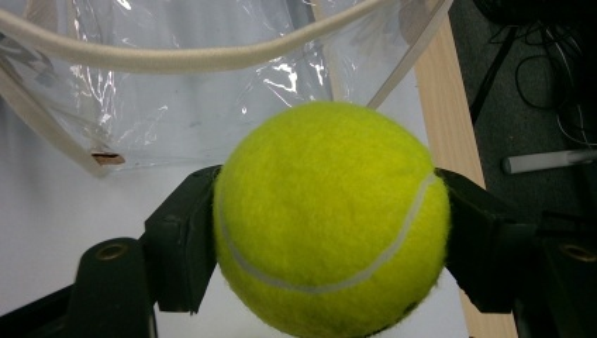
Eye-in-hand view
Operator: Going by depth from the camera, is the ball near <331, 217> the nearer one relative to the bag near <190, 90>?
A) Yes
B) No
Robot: A
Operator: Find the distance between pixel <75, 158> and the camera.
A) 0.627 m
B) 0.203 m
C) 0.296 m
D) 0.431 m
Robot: B
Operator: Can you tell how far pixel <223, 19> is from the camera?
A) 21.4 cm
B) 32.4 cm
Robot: B
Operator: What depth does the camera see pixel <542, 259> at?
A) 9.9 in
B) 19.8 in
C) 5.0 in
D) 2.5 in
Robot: D
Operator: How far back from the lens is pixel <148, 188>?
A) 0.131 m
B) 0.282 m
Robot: B
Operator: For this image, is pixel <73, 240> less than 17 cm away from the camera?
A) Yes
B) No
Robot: B
